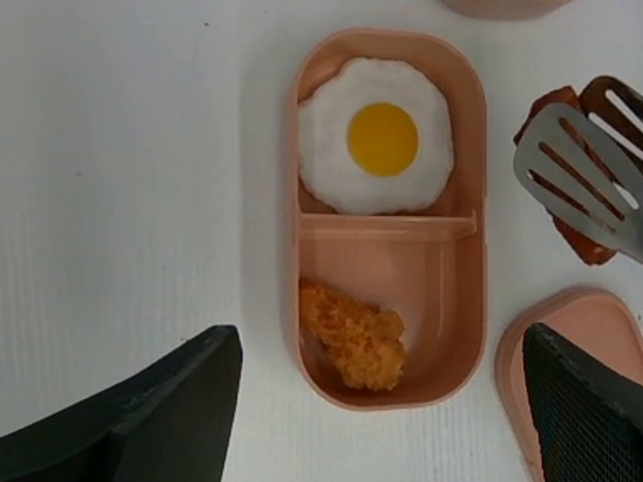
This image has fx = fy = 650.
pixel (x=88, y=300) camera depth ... 33.2 cm
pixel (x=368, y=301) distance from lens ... 35.7 cm
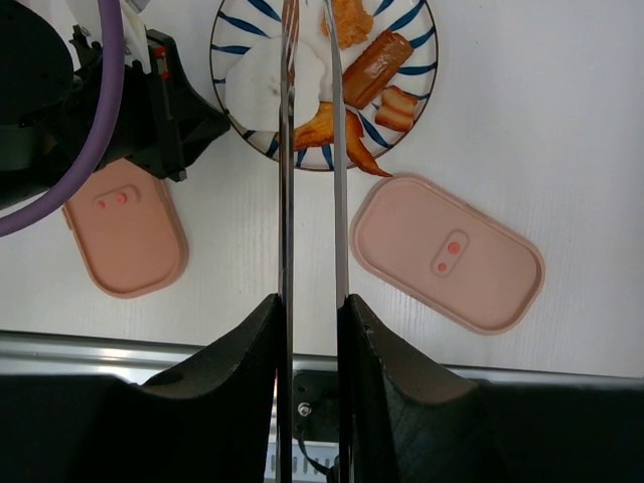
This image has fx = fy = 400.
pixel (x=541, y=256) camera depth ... 37.3 cm
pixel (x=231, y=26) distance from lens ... 36.1 cm
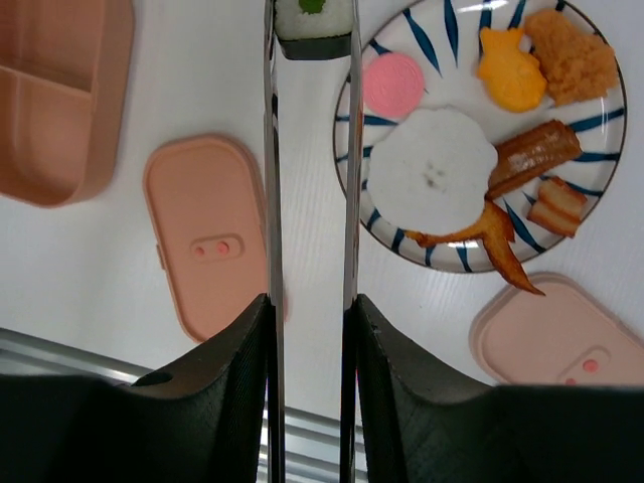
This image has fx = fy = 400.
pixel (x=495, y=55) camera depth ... 26.7 cm
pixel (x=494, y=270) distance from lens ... 30.0 cm
